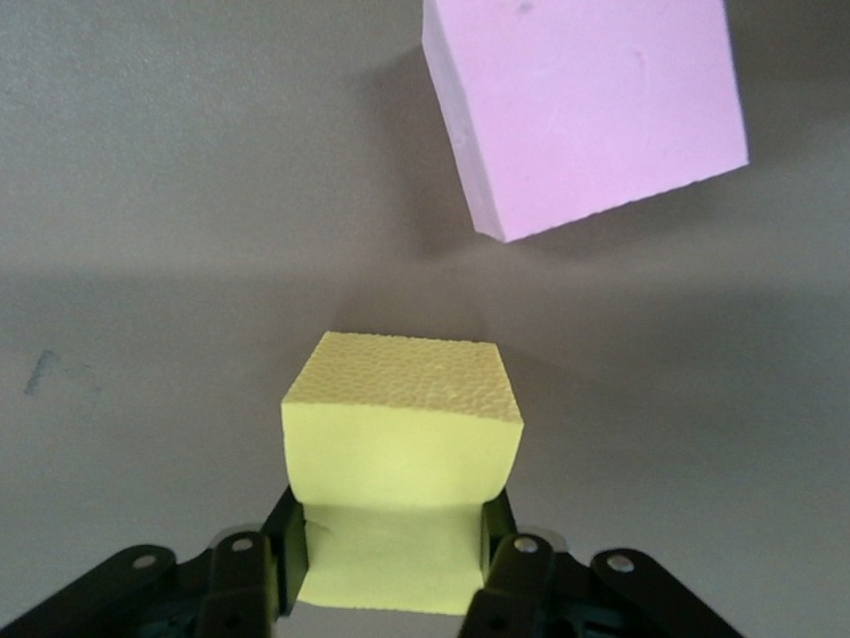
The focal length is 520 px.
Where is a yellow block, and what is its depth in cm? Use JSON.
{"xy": [403, 425], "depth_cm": 12.7}
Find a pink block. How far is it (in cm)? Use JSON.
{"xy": [586, 106], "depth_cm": 11.4}
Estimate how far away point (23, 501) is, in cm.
19.7
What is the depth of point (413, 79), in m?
0.165
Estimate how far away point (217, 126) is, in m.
0.167
